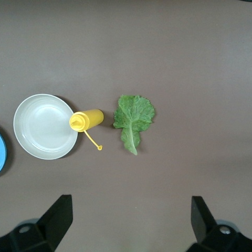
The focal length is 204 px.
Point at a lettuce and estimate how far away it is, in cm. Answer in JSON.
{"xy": [133, 118], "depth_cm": 58.3}
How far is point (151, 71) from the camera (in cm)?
58.0
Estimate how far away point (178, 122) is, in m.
0.599
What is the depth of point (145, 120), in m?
0.588
